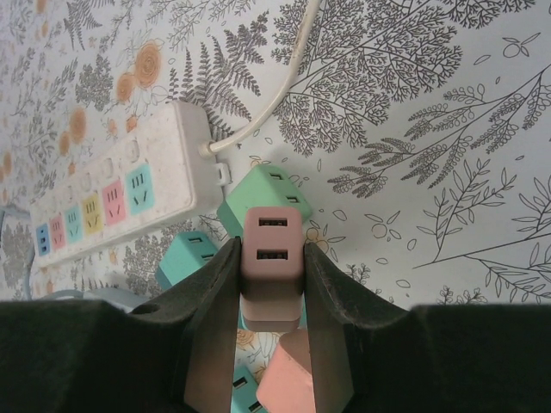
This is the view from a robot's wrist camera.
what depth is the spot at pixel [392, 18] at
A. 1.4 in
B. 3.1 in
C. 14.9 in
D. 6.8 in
D. 6.8 in

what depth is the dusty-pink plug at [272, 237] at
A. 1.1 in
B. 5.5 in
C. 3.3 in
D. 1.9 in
B. 5.5 in

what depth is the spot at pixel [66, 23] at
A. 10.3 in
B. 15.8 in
B. 15.8 in

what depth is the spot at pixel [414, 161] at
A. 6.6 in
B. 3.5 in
A. 6.6 in

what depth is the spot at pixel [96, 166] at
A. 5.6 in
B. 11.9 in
B. 11.9 in

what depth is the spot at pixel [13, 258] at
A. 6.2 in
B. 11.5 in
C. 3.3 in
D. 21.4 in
D. 21.4 in

